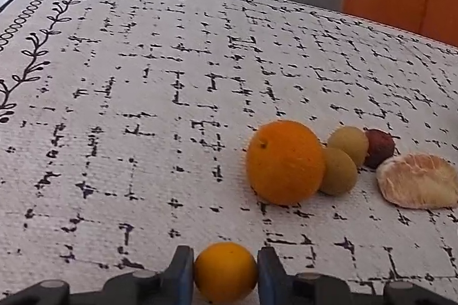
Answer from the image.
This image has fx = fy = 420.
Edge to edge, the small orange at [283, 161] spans 1.6 inches.
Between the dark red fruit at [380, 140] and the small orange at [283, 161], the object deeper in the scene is the dark red fruit.
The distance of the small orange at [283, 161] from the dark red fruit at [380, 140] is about 3.6 inches.
